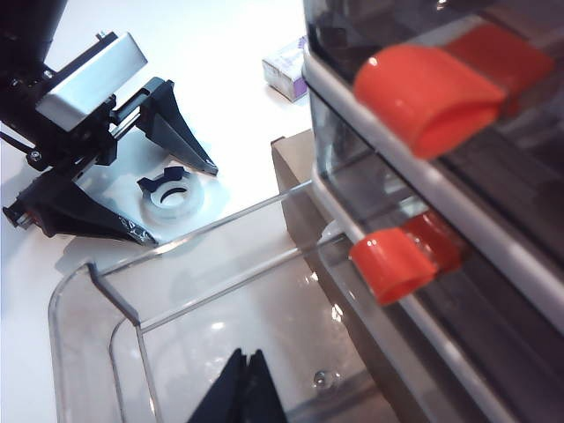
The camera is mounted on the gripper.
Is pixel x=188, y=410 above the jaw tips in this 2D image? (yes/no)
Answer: No
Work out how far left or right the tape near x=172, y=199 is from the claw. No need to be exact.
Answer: 95 mm to the left
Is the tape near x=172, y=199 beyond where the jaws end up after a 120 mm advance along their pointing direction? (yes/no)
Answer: Yes
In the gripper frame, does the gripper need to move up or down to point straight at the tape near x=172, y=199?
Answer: Down
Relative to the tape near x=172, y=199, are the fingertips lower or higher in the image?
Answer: Lower
